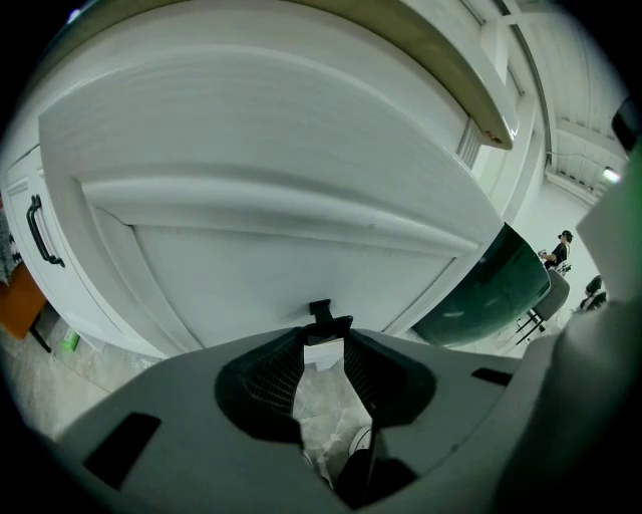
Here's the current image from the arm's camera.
So how far is the point at [338, 376] from the point at [324, 379]?
a) 52 mm
b) 36 mm
Answer: a)
What's the camera depth reading for the point at [338, 376]?
a) 744 mm
b) 445 mm
c) 2076 mm
d) 1242 mm
Answer: b)
What distance is the point at [353, 342] from the camera at?
a) 88 mm
b) 20 mm
c) 42 mm
d) 9 mm
Answer: a)
